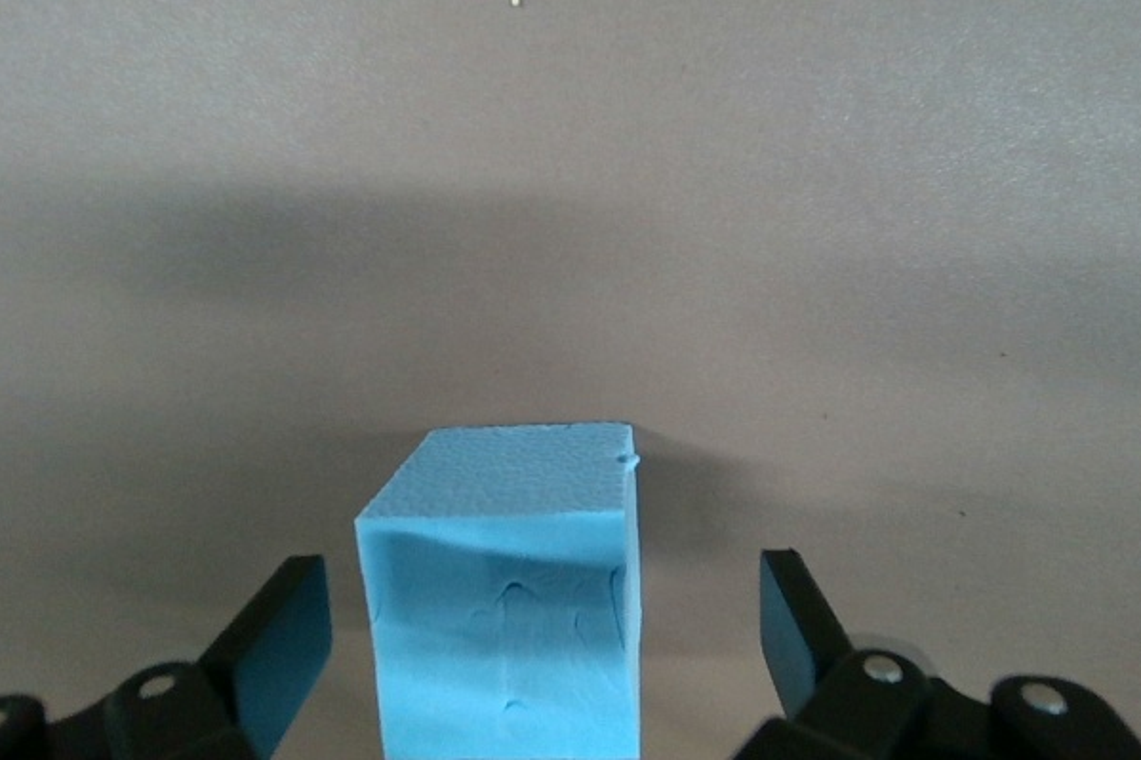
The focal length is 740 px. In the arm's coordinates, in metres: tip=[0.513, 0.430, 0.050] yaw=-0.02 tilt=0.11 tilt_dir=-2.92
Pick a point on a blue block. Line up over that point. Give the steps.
Blue block: pixel (500, 610)
Where the gripper would land: (546, 574)
Gap right in the image ≈ -0.006 m
Gap up in the image ≈ 0.003 m
Image right, in the arm's axes = (cos(yaw), sin(yaw)) = (cos(-0.02), sin(-0.02)) = (1.000, -0.020)
Image up, in the arm's axes = (-sin(yaw), cos(yaw)) = (0.020, 1.000)
Move = gap right × image right + gap up × image up = -0.006 × (1.000, -0.020) + 0.003 × (0.020, 1.000) = (-0.006, 0.003) m
Goal = tip + move = (0.513, 0.430) + (-0.006, 0.003) = (0.507, 0.433) m
Length of the move = √((-0.006)² + 0.003²) = 0.007 m
Lined up to begin with (within 0.02 m)? 0.007 < 0.02, so yes
